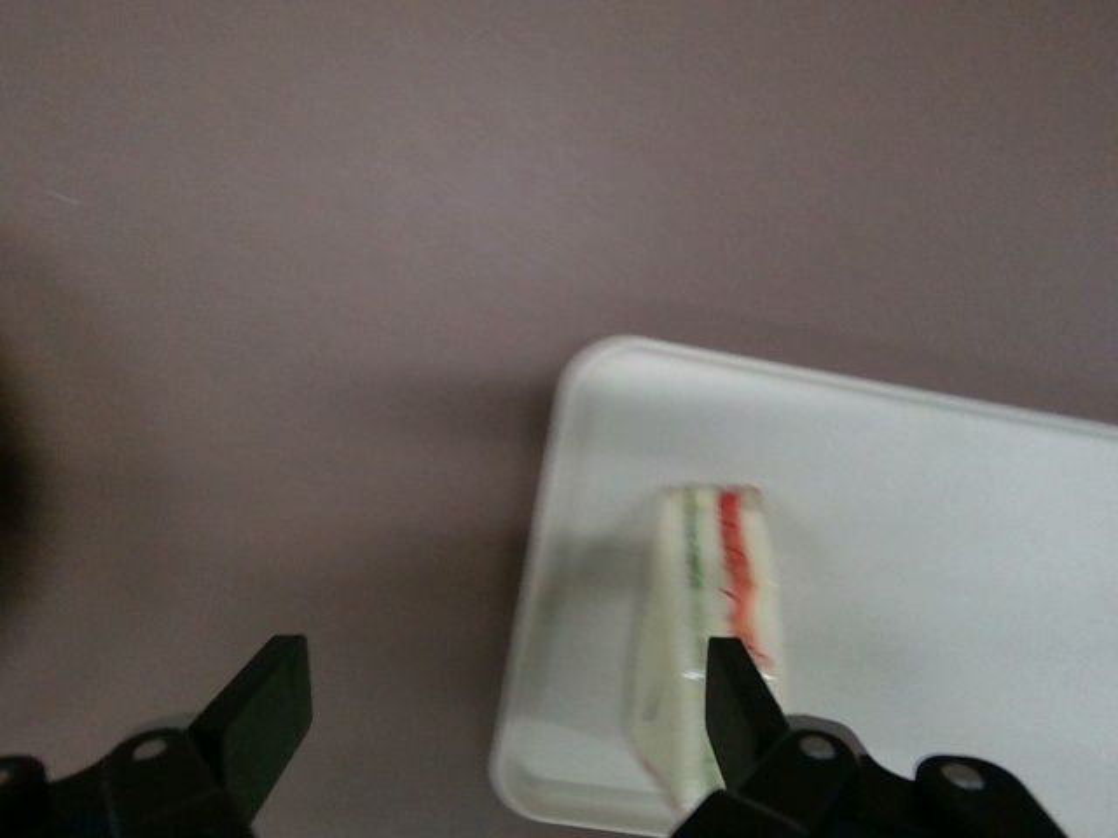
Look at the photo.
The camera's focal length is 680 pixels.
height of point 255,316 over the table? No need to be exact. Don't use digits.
Zero centimetres.

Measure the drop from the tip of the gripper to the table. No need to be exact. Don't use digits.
Eighteen centimetres.

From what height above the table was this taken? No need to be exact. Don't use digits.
Thirty-three centimetres.

